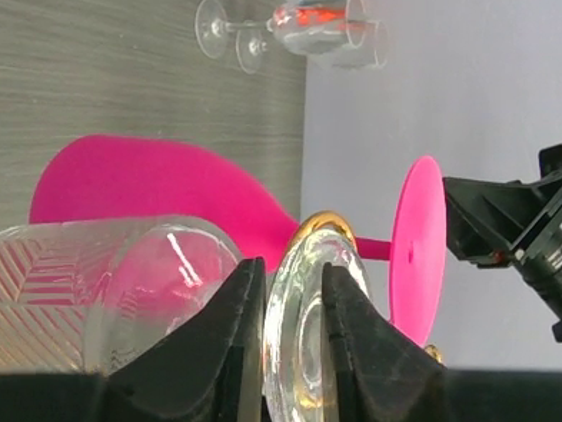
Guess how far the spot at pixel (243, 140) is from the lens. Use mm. 806 mm
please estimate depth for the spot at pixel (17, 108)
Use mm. 482 mm
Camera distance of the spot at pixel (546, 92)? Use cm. 85.7 cm
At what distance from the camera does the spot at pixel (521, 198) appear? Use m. 0.541 m
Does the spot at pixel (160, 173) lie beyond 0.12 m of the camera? yes
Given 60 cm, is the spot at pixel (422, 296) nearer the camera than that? yes
